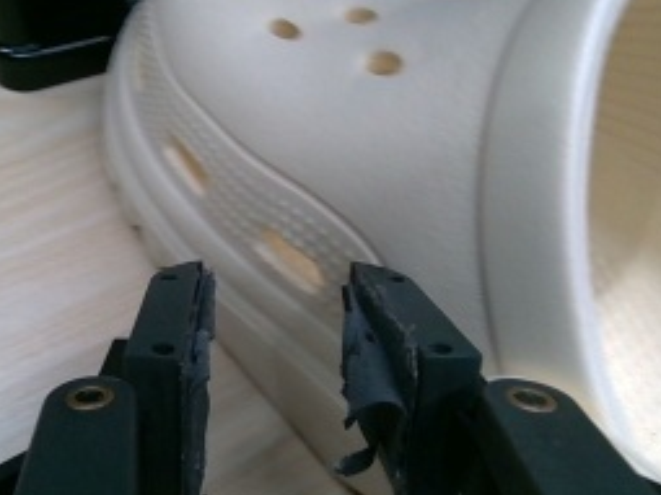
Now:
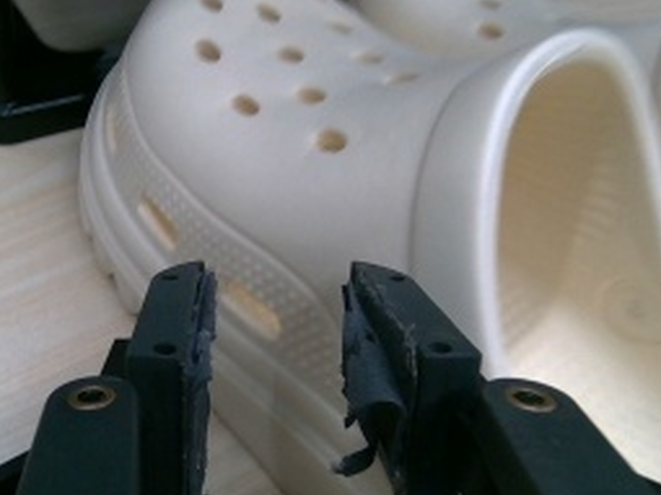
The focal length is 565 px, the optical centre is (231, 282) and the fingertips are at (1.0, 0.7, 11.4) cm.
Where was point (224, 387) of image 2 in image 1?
[258, 348]
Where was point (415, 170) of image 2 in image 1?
[486, 92]
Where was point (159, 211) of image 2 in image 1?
[188, 152]
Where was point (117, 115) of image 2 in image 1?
[143, 49]
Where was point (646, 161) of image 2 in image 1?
out of view
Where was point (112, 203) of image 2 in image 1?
[138, 147]
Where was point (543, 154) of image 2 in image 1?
[632, 79]
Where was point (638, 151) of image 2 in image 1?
out of view
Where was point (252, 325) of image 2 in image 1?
[290, 277]
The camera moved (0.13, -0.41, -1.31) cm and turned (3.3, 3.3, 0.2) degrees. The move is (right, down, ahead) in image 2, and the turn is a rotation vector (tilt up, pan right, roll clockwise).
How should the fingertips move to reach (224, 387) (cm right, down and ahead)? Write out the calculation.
In image 1: (258, 348)
Lens distortion: small
Corrected for the turn = (258, 348) rotated by (-3.3, -3.3, -0.2) degrees = (226, 381)
Disparity in y = 381 - 387 = -6 px, too small to triangulate
Depth ~ 14.1 cm
Right of the camera = (x - centre x) * depth / focal length = (224 - 231) * 14.1 / 565 = -0.2 cm
Down from the camera = (y - centre y) * depth / focal length = (387 - 282) * 14.1 / 565 = 2.6 cm
From the fingertips = (right, down, depth) - fingertips = (-0.2, 2.6, 14.1) - (1.0, 0.7, 11.4) = (-1.2, 1.9, 2.7) cm
If I closed now, would that point be between the fingertips? no
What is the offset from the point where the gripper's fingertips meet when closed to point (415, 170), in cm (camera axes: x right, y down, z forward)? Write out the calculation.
In image 1: (486, 92)
Lens distortion: small
Corrected for the turn = (486, 92) rotated by (-3.3, -3.3, -0.2) degrees = (443, 131)
Disparity in y = 131 - 170 = -39 px
Pixels from centre = 131 - 282 = -151 px
Depth = (focal length * move down - pixels from centre * move ahead) / disparity = (565 * (-0.41) - (-151) * (-1.31)) / (-39) = (-231.65 - 197.81) / (-39) = -429.46 / (-39) = 11.0 cm
Right of the camera = (x - centre x) * depth / focal length = (415 - 231) * 11.0 / 565 = 3.6 cm
Down from the camera = (y - centre y) * depth / focal length = (170 - 282) * 11.0 / 565 = -2.2 cm
From the fingertips = (right, down, depth) - fingertips = (3.6, -2.2, 11.0) - (1.0, 0.7, 11.4) = (2.6, -2.9, -0.4) cm
If I closed now, would that point be between the fingertips? no
